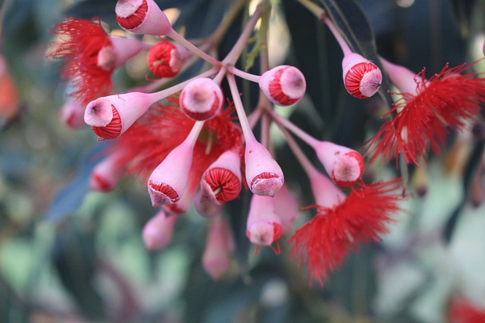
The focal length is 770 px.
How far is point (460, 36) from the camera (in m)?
0.301
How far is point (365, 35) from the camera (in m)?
0.229
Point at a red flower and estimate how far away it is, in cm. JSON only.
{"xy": [429, 115], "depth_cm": 22.9}
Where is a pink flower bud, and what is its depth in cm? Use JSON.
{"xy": [173, 172], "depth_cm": 21.0}
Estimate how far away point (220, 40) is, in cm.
26.8
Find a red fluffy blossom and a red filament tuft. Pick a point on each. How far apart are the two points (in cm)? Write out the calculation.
Red fluffy blossom: at (173, 135), depth ≈ 24.1 cm
Red filament tuft: at (345, 228), depth ≈ 24.0 cm
Difference in the image plane ≈ 6.1 cm
Depth difference = 24.1 - 24.0 = 0.1 cm
Straight-line distance = √(difference in the image plane² + depth difference²) = √(6.1² + 0.1²) = 6.1 cm
